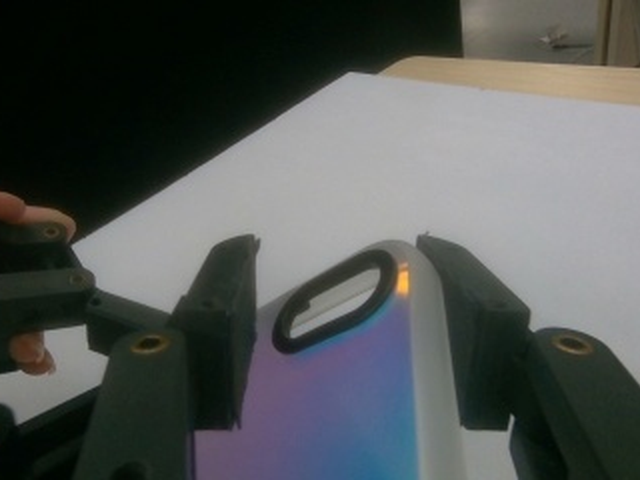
Is the spot at <565, 297> or the spot at <337, 239> the nearer one?
spot at <565, 297>
Which one is more in the foreground, the spot at <219, 293> or the spot at <261, 69>?
spot at <219, 293>
Estimate how far from the lens the spot at <261, 165> is. Answer in cm. Digits only.
43.5
